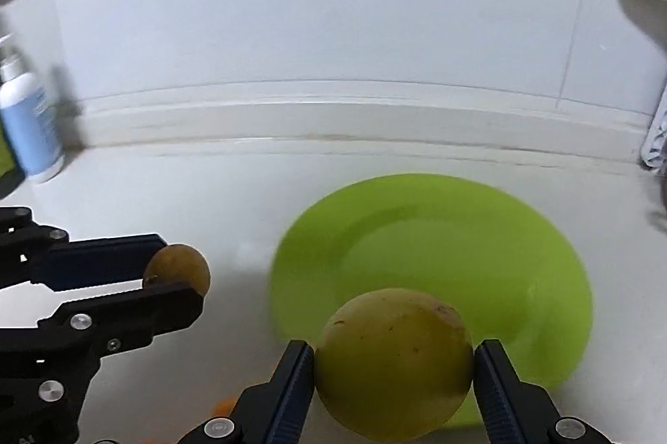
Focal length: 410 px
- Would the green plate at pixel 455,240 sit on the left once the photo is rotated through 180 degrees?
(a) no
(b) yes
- (b)
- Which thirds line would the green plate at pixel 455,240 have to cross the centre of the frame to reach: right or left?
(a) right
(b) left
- (b)
